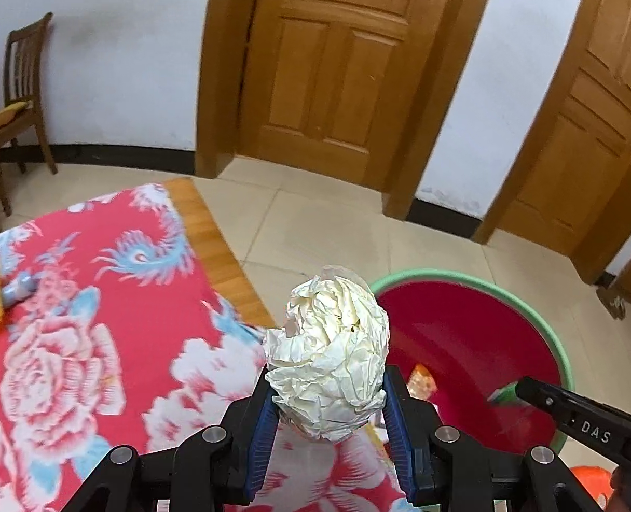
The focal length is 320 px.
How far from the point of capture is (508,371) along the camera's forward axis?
32.1 centimetres

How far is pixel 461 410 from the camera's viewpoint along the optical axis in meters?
0.41

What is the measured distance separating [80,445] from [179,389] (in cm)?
8.1

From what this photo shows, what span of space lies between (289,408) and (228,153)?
155.5 cm

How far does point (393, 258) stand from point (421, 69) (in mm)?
833

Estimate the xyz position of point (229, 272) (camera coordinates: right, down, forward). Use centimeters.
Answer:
(-7.1, 1.3, 26.0)

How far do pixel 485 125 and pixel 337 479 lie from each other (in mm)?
1300

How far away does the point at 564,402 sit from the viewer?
0.13 m

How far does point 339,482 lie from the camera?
14.9 cm

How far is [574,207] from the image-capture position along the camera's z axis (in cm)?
136.0

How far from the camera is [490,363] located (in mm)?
350

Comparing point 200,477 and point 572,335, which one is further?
point 572,335

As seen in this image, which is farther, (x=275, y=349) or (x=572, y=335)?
(x=572, y=335)

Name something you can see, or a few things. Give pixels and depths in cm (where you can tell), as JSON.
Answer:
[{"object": "red basin", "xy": [471, 351], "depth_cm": 37.3}, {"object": "crumpled paper ball", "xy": [328, 351], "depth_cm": 9.4}, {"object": "floral tablecloth", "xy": [56, 377]}]

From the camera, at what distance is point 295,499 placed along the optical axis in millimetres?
138

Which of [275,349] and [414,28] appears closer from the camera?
[275,349]

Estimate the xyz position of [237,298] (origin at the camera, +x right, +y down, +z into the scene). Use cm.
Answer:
(-6.0, 3.2, 24.0)

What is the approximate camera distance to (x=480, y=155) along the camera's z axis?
1.15 m
